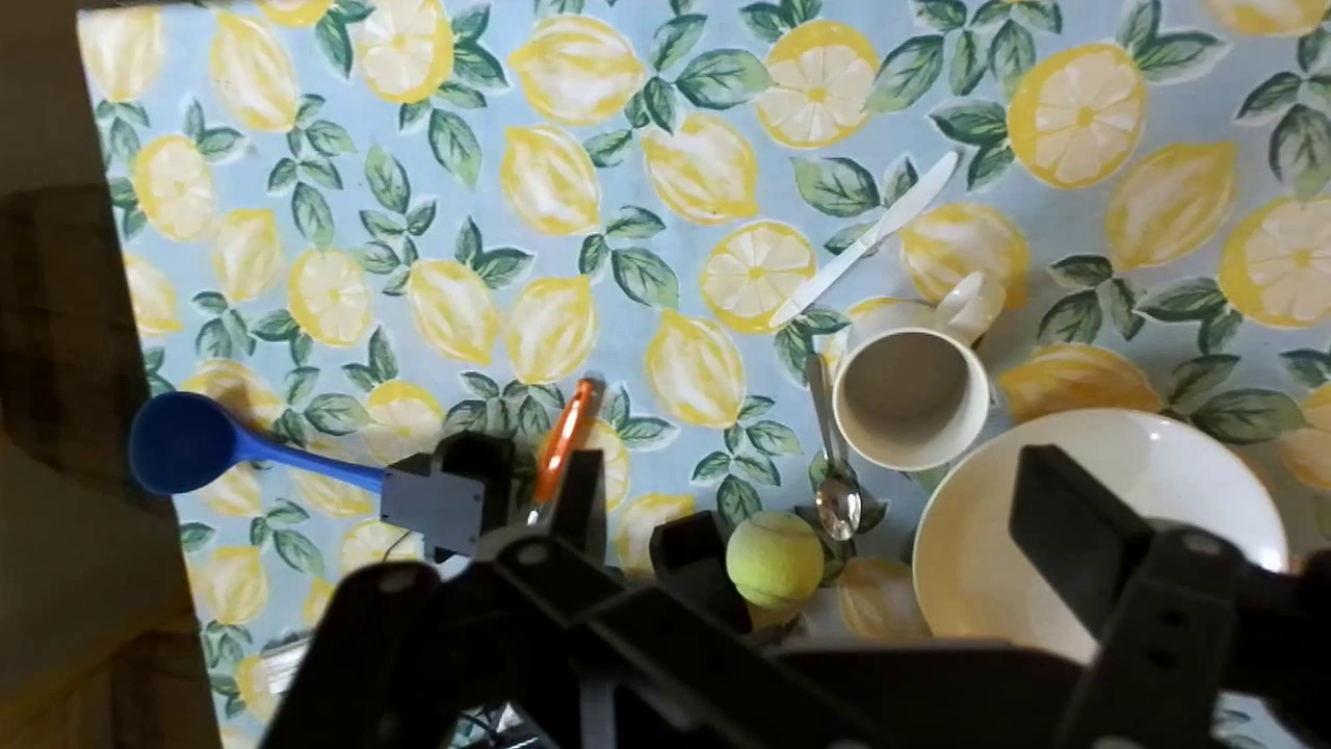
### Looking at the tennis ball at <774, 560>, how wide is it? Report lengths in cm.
approx. 6.5 centimeters

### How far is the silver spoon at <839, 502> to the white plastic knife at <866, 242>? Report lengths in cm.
approx. 17.6 centimeters

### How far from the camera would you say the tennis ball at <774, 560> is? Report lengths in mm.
approx. 498 millimeters

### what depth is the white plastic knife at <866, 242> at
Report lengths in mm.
approx. 492 millimeters

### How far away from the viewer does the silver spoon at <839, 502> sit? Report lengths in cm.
approx. 52.3 centimeters

